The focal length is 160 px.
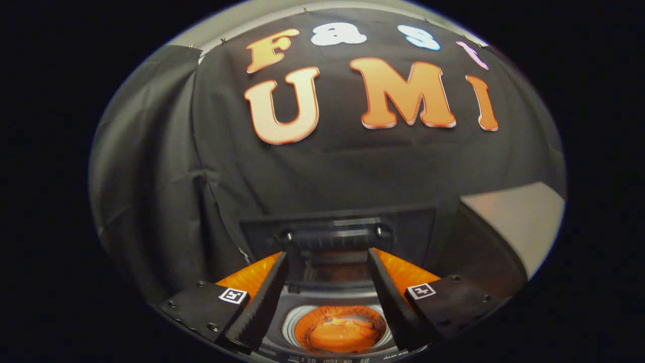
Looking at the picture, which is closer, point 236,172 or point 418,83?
point 418,83

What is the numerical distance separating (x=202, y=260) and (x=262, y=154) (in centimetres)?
63.9

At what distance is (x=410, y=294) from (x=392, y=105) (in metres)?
0.588

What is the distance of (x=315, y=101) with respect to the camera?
50.7cm

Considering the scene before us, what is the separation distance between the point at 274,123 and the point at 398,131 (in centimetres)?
45.0

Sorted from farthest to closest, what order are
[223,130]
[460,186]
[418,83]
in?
[223,130], [460,186], [418,83]

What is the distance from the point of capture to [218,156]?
60.8 centimetres

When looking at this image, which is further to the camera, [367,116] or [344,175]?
[344,175]

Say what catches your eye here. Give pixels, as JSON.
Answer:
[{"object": "washing machine", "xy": [281, 332]}]

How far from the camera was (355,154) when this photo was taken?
554mm

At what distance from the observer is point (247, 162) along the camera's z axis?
2.133ft

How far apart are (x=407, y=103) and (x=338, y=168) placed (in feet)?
1.230

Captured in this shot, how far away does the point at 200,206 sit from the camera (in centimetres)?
56.6

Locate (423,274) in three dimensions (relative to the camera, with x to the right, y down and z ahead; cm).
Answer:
(6.7, 7.0, 8.6)

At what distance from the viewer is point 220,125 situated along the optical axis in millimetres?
578

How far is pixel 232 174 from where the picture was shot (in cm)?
65.8

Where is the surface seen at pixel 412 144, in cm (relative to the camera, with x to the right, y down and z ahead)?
(29.7, -17.2, 50.1)

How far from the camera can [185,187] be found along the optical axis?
19.57 inches
